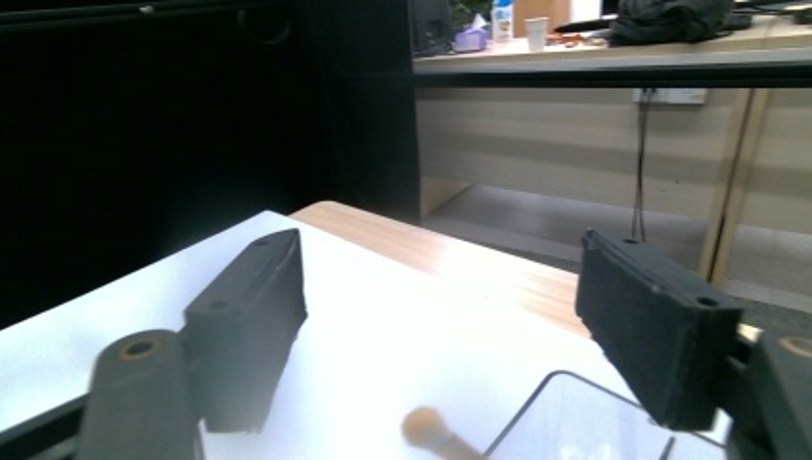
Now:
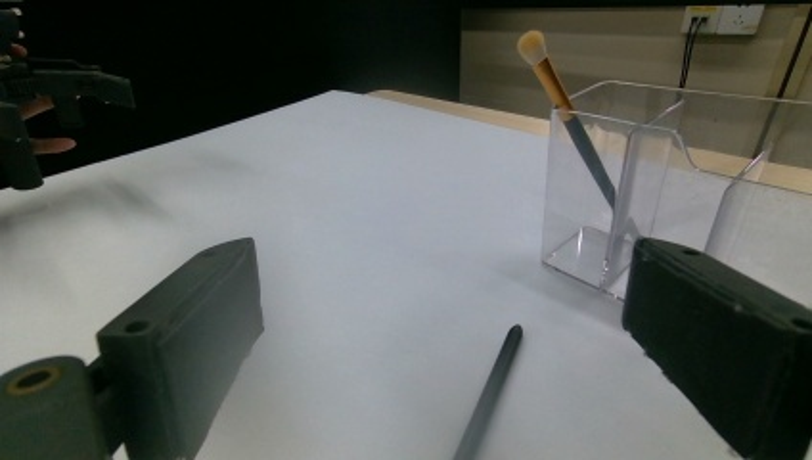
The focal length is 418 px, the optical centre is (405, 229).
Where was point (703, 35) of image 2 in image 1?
[655, 104]
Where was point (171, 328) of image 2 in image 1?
on the gripper
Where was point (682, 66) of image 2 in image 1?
[639, 132]
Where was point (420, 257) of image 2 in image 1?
out of view
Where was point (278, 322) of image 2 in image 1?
out of view
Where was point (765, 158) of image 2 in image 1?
out of view
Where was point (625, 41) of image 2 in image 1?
[580, 109]
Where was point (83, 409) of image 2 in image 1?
on the gripper
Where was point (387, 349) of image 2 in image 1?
out of view
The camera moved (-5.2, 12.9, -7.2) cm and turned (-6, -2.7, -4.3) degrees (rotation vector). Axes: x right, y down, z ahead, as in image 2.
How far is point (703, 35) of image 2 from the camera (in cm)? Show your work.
Same point in image 1: (655, 104)
Lens distortion: small
With the camera's turn undone = (655, 104) rotated by (6, 2.7, 4.3) degrees = (703, 71)
Disparity in y = 71 - 35 = 36 px
Pixels from centre = 71 - 229 = -158 px
Depth = (focal length * move down - pixels from centre * move ahead) / disparity = (418 * 12.9 - (-158) * (-7.2)) / 36 = (5392.2 - 1137.6) / 36 = 4254.6 / 36 = 118.2 cm
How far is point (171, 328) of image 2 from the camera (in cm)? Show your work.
Same point in image 1: it moves with the camera, so can't triangulate
Depth: about 5.9 cm
